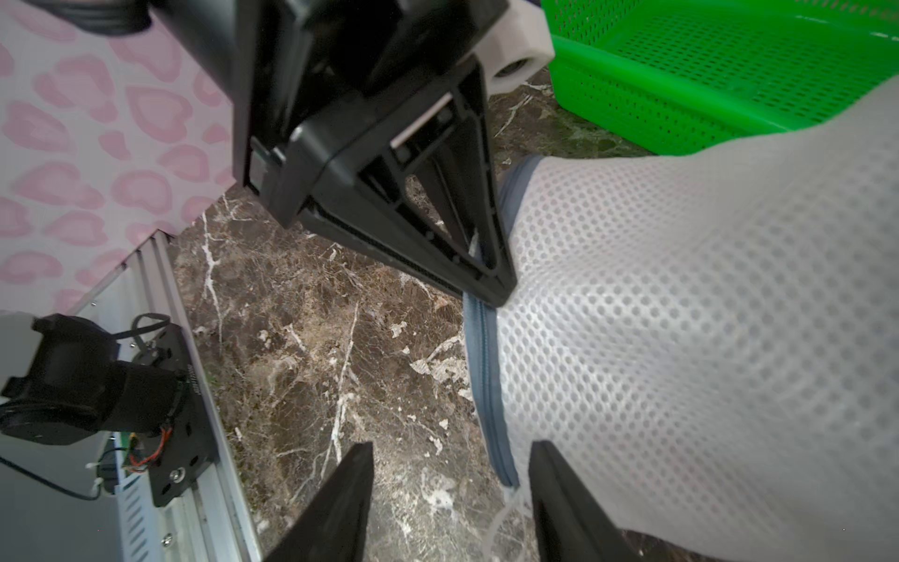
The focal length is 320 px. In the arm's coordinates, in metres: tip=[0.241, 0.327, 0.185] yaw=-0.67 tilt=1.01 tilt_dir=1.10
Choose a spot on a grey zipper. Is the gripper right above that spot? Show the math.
Grey zipper: pixel (486, 390)
Going straight down, the gripper lands at: (516, 470)
Error right in the picture ≈ 0.008 m (measured in the arm's xy plane; from this camera angle, the point appears left of the landing spot)
Error up in the picture ≈ 0.024 m
Picture right, in the arm's axes = (cos(yaw), sin(yaw)) = (cos(-0.67), sin(-0.67)) = (0.784, -0.621)
Picture up, in the arm's axes = (-sin(yaw), cos(yaw)) = (0.621, 0.784)
Move = error right · picture right + error up · picture up = 0.008 · (0.784, -0.621) + 0.024 · (0.621, 0.784) = (0.021, 0.014) m
Target = tip + move = (0.241, 0.327) + (0.021, 0.014) = (0.262, 0.341) m
Distance to move = √(0.021² + 0.014²) = 0.025 m
Lined up (within 0.02 m)? 0.025 ≥ 0.02, so no
